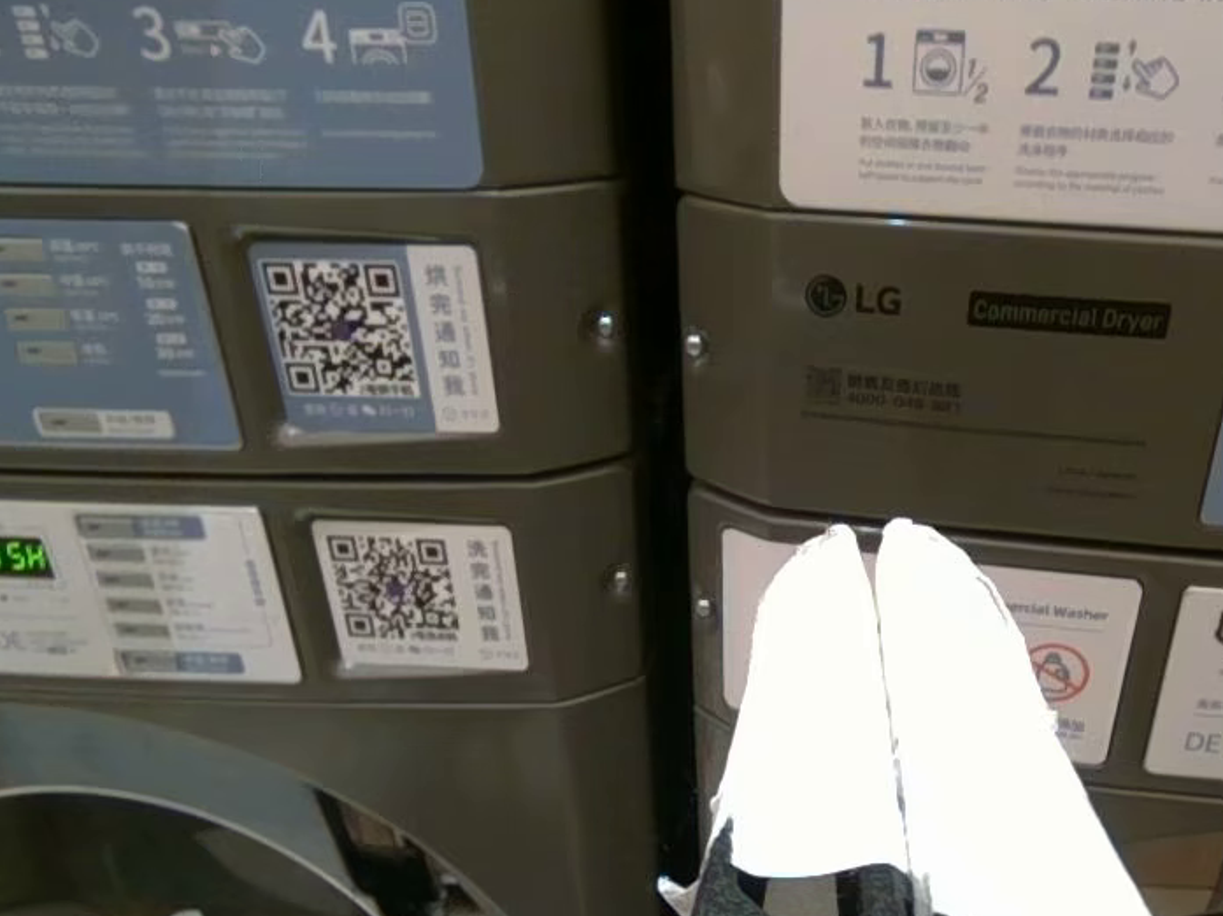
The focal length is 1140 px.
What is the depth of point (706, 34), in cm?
42.7
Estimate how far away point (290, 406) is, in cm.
52.6
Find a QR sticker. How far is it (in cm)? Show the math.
Location: (339, 313)
Edges: (272, 329), (413, 329)
Apparent size = 413 - 272 = 141 px
Real size ≈ 6.4 cm
Distance = focal length × real size / apparent size = 1140 × 6.4 / 141 = 51.7 cm
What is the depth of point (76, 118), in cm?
45.7
